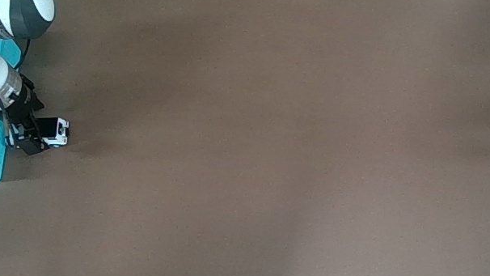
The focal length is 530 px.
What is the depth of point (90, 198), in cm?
105.5
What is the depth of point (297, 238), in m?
1.030
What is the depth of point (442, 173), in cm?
106.8
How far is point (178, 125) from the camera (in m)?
1.107
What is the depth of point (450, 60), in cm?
115.0
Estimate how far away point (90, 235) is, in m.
1.032
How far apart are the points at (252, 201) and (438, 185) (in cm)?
37.6
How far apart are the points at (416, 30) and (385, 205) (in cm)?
40.3
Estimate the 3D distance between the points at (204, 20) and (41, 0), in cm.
43.3
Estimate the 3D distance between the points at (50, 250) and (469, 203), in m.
0.827
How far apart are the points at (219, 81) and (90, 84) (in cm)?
27.8
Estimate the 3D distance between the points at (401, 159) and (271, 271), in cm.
34.7
